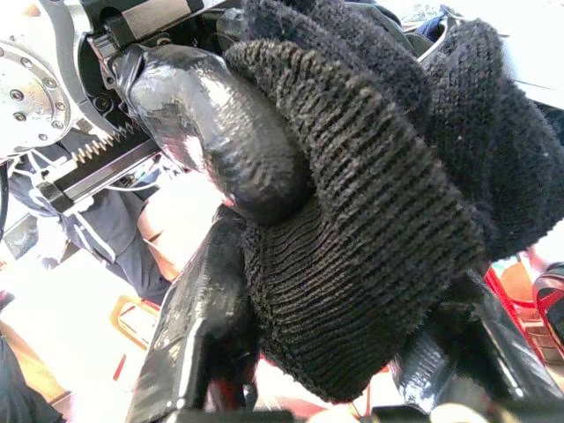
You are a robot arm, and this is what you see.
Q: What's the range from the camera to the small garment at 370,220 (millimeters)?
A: 53 mm.
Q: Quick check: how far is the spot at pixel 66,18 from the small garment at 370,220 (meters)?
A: 0.11 m.
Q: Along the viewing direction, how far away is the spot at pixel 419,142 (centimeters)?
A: 5 cm.
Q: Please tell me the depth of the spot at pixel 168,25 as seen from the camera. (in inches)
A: 4 in.
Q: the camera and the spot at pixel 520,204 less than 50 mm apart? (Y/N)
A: N.
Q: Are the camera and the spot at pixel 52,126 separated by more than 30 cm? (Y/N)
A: N.
